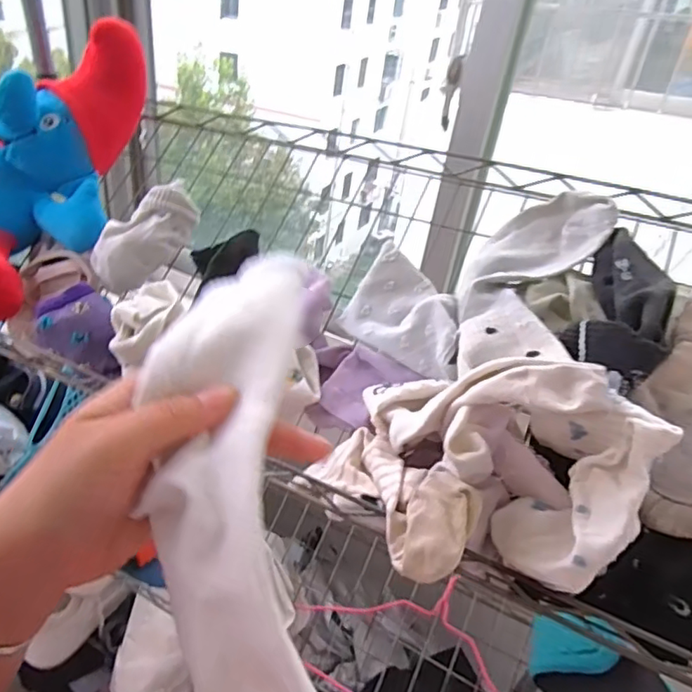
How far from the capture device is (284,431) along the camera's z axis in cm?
24.9

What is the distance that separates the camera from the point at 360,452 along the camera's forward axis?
0.435 metres

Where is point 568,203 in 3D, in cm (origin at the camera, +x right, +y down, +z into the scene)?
(19.2, -12.8, 53.2)

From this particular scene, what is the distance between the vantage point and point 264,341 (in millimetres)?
269

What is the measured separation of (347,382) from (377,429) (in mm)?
64

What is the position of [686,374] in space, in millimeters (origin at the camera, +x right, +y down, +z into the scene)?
(227, 18, 427)

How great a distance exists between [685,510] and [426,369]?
0.608 feet

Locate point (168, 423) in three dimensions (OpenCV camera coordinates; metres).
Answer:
(-0.079, 0.034, 0.241)

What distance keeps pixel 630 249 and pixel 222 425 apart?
1.216 feet

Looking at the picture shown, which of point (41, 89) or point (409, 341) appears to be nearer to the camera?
point (409, 341)

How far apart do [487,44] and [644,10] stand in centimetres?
225.5

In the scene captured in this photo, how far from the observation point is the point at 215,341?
26.7cm

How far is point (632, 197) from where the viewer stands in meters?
0.525

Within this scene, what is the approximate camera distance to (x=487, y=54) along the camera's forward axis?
26.03 inches

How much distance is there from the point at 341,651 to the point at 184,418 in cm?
82.1

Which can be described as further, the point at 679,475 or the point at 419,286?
the point at 419,286

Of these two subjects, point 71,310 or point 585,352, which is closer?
point 585,352

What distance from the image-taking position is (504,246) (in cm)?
52.2

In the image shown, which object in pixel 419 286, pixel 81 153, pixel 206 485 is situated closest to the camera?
pixel 206 485

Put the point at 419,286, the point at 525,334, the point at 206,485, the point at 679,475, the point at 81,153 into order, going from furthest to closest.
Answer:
1. the point at 81,153
2. the point at 419,286
3. the point at 525,334
4. the point at 679,475
5. the point at 206,485

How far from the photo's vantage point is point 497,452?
378 millimetres

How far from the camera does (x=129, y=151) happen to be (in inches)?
40.94

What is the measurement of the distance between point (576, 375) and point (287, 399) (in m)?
0.217
